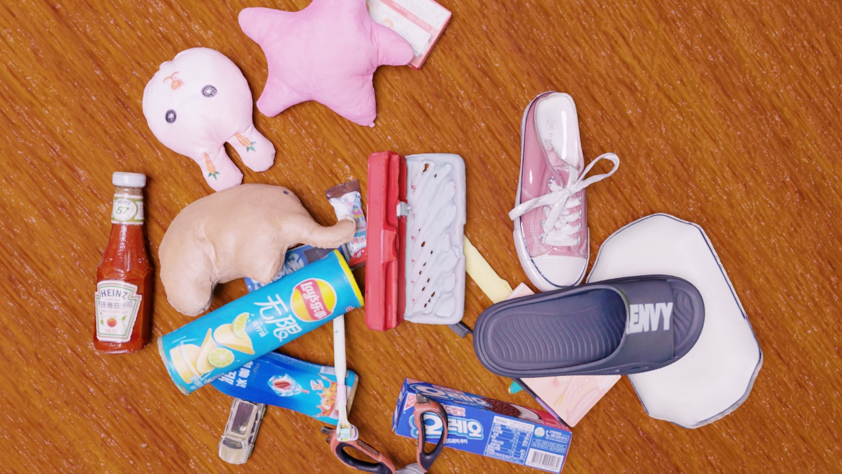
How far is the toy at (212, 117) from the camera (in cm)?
68.9
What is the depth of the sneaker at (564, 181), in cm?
69.1
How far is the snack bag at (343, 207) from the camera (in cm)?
71.4
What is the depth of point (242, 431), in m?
0.709
